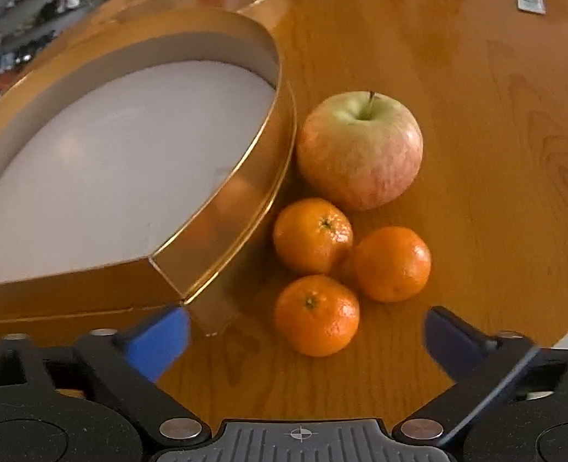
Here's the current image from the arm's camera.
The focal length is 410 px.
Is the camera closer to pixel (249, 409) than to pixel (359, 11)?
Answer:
Yes
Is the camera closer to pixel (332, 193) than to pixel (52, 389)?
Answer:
No
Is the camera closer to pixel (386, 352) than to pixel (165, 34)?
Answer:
Yes
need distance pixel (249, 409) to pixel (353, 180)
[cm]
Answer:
14.7 centimeters
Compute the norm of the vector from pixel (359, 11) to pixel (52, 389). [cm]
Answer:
51.9 centimeters
